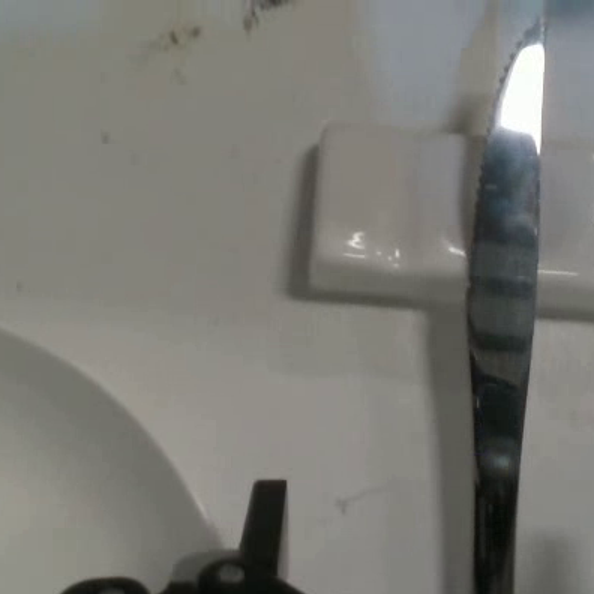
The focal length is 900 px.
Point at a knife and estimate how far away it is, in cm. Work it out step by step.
Location: (500, 345)
Endpoints: (468, 334), (531, 336)
Apparent size = √((531 - 468)² + (336 - 334)²) = 63 px
Real size ≈ 1.6 cm
Depth = focal length · real size / apparent size = 900 · 1.6 / 63 = 22.9 cm
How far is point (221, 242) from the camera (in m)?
0.249
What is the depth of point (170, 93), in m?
0.257
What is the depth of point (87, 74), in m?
0.256
